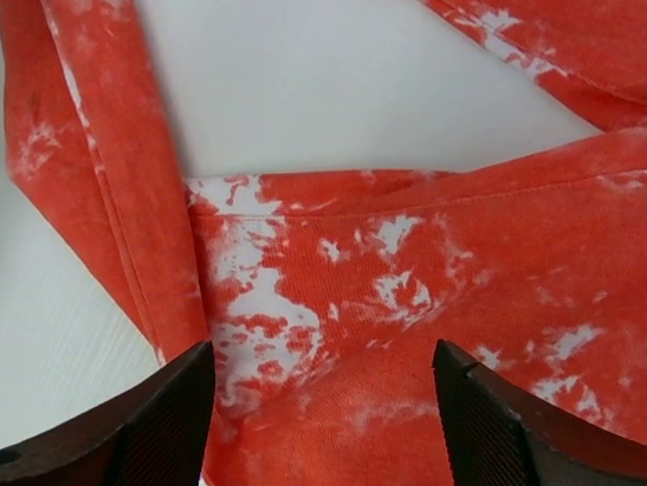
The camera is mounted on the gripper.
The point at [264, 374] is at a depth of 12.0 inches.
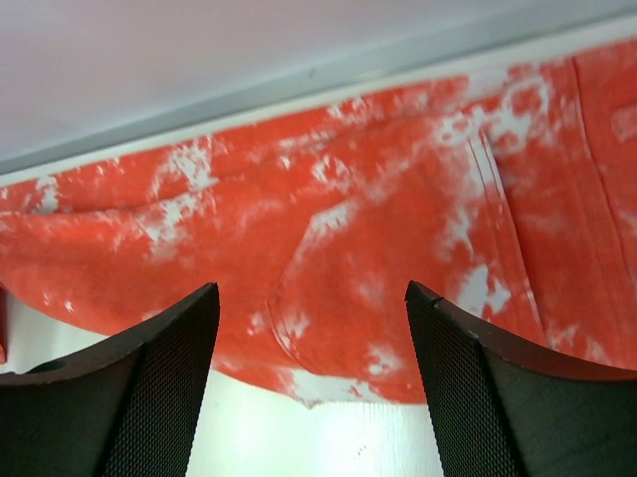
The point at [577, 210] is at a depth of 7.7 inches.
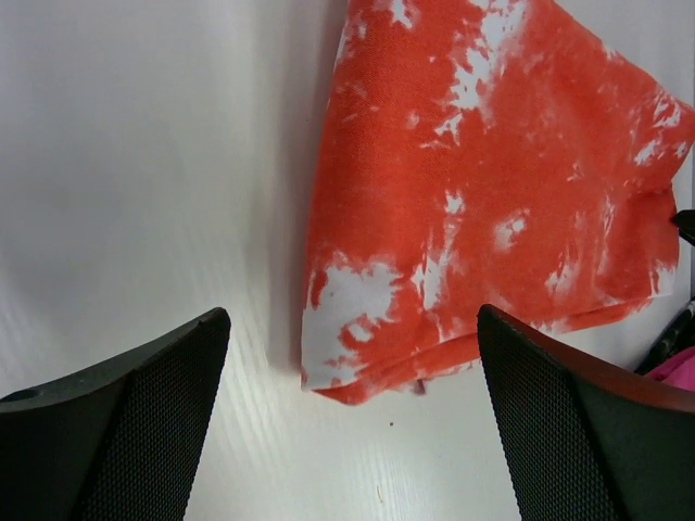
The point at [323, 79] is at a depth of 8.5 inches.
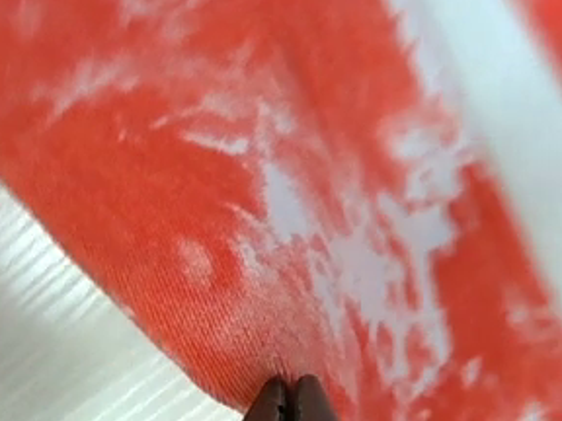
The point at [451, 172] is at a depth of 10.0 inches.
